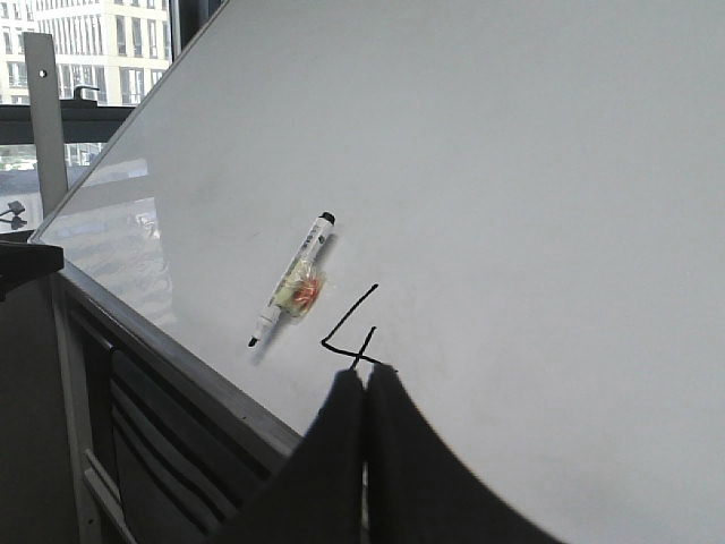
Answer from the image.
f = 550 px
Given the point at (449, 401) and the marker near (312, 243), return the one farther from the camera.
Answer: The marker near (312, 243).
Between the point at (272, 384) and the point at (97, 383), what's closest to the camera?
Answer: The point at (272, 384).
the depth at the point at (520, 291)?
Answer: 37.4 cm.
Give me the difference in range between the point at (60, 331) and the point at (580, 445), the first being farther.
Answer: 62.3 cm.
Looking at this photo, what's the depth of the point at (9, 324)?
Answer: 90.2 cm.
